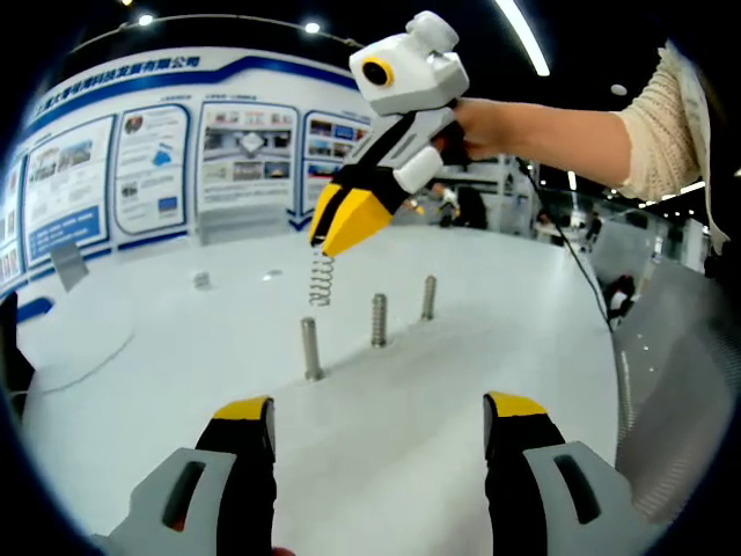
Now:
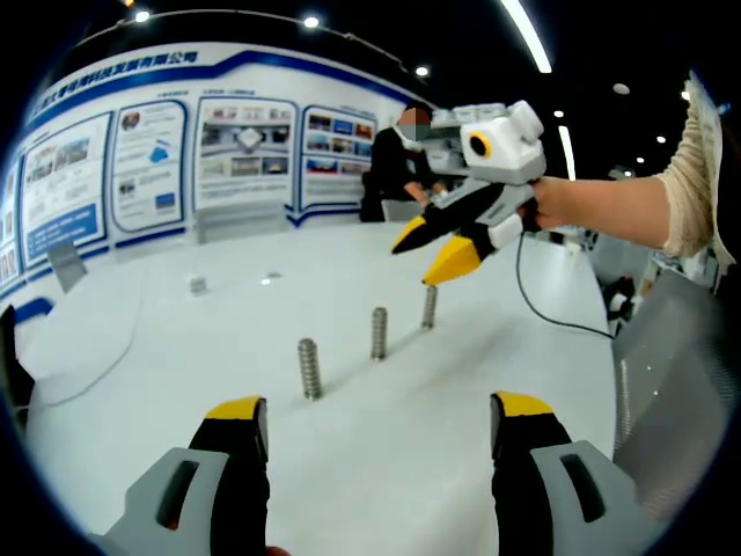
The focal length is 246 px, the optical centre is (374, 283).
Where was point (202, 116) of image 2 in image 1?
[204, 120]
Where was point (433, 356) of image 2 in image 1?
[433, 345]
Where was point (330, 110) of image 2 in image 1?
[331, 115]
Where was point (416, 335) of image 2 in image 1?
[416, 325]
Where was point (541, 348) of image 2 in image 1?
[540, 338]
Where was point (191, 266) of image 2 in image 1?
[194, 265]
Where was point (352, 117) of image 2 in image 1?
[353, 122]
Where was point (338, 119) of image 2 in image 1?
[339, 124]
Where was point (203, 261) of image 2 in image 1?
[205, 260]
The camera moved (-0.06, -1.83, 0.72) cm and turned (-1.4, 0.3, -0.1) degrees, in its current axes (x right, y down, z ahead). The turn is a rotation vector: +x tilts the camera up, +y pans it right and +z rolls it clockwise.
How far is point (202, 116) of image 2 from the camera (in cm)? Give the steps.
Match in image 1: (204, 120)
Lens distortion: too large to triangulate
Depth by eye ≈ 127.4 cm
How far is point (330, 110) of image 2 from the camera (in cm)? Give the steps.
Match in image 1: (331, 115)
Lens distortion: too large to triangulate
Depth by eye ≈ 205.0 cm
